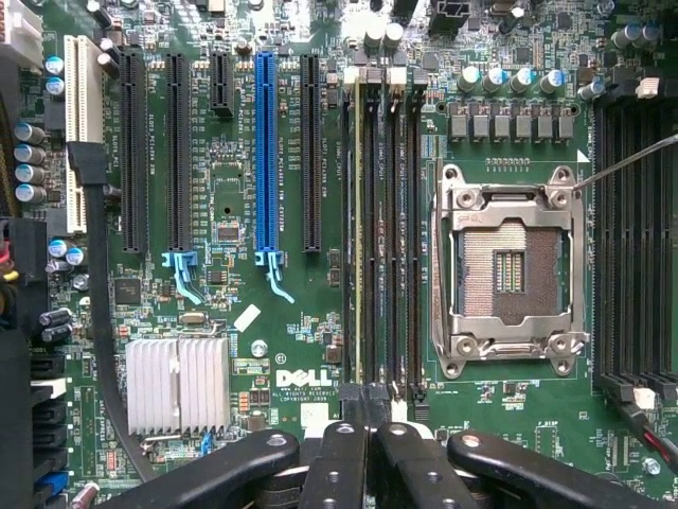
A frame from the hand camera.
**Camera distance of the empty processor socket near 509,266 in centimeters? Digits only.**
20.1

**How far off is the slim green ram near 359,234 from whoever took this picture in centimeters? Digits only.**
19.5

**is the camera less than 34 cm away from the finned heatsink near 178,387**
yes

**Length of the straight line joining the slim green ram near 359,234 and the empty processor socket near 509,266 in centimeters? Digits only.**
7.4

